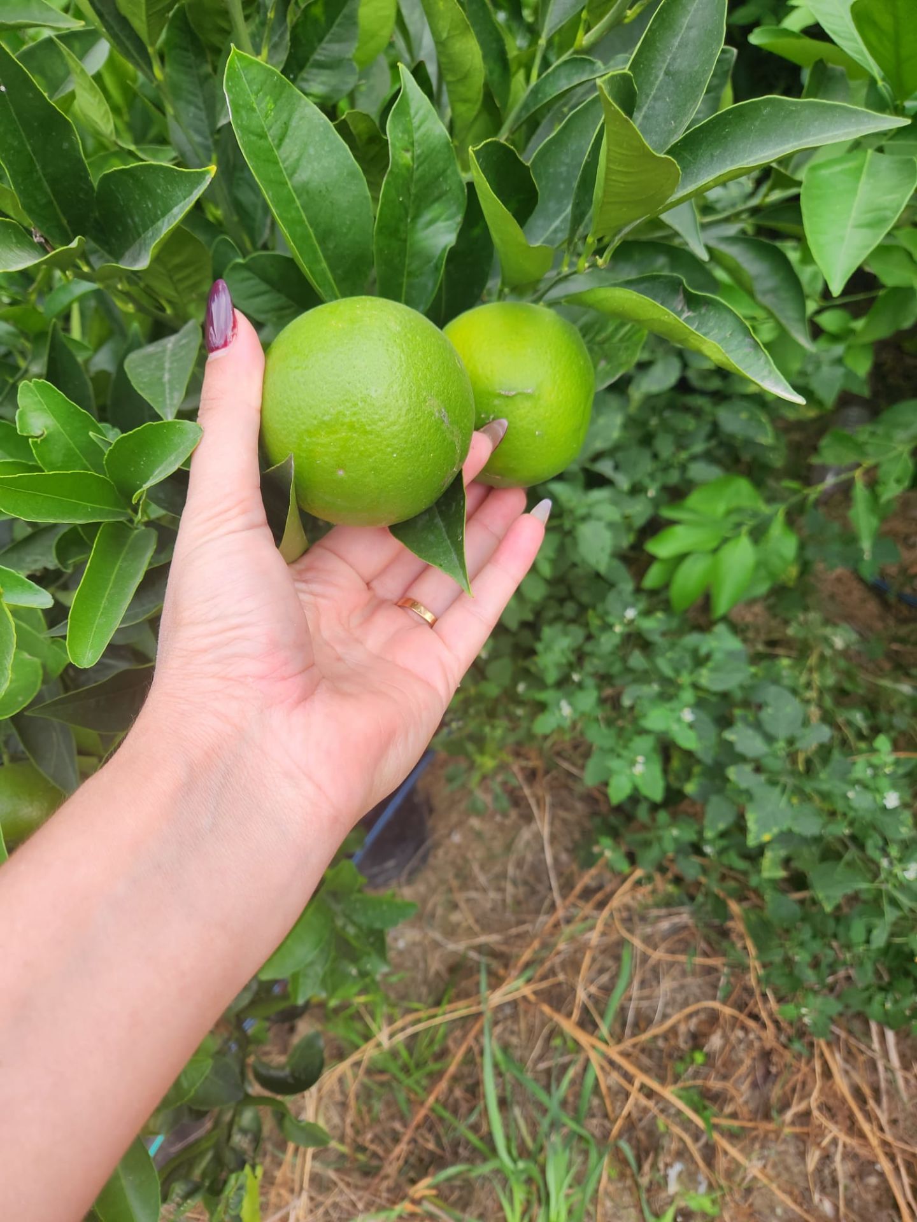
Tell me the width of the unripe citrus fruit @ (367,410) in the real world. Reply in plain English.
It measures about 6.5 centimeters.
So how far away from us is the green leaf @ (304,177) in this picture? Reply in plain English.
About 26.0 centimeters from the camera.
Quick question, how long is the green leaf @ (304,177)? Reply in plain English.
Roughly 7.7 centimeters at its longest.
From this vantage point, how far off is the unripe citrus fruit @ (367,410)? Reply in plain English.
About 26.0 centimeters.
